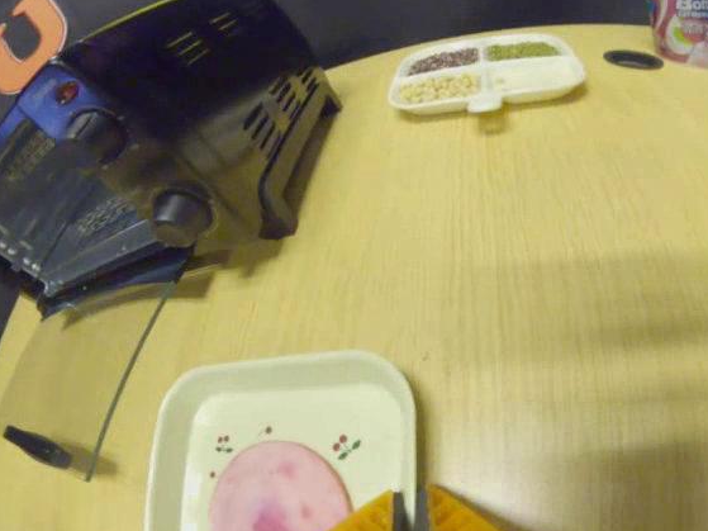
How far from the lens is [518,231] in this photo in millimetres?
195

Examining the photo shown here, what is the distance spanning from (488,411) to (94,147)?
22.4 centimetres

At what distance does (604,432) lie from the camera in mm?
117

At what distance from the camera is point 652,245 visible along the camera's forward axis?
0.514ft

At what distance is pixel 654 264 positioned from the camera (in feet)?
0.49

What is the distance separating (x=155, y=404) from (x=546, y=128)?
0.33 metres

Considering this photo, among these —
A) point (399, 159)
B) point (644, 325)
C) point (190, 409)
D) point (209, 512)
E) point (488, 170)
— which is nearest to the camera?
point (644, 325)

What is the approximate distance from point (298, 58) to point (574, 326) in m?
0.32

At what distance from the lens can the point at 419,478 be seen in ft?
0.45

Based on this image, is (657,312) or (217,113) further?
(217,113)

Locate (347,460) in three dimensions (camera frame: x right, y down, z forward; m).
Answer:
(-0.004, 0.091, 0.153)

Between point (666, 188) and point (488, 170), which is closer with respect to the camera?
point (666, 188)

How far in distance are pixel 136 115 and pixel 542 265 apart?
21.1 cm

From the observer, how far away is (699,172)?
168 mm

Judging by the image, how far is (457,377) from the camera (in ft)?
0.52

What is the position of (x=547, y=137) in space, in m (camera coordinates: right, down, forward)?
(0.120, -0.100, 0.233)

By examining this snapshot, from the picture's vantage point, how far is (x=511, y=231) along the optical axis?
19.7cm

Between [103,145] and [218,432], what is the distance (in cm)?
17.7

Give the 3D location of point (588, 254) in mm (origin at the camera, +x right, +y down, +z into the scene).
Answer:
(108, -10, 169)

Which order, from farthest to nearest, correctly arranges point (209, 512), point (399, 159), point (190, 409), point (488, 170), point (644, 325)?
1. point (399, 159)
2. point (488, 170)
3. point (190, 409)
4. point (209, 512)
5. point (644, 325)

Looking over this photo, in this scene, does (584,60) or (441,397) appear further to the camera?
(584,60)

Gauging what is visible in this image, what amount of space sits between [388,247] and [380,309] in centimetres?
4.5

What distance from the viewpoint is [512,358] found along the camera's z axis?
0.505 ft
